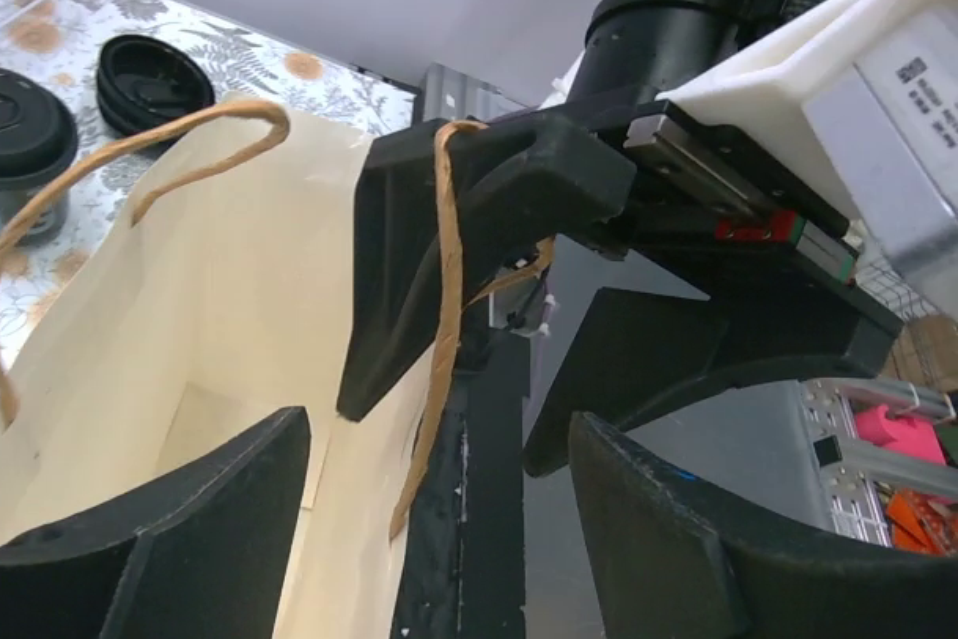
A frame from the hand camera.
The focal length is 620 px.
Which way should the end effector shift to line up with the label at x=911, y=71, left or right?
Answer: right
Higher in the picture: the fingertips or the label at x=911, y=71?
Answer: The label at x=911, y=71
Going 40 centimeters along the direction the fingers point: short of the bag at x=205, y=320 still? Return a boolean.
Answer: False
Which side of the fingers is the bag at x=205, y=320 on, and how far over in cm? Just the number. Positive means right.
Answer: -15.4
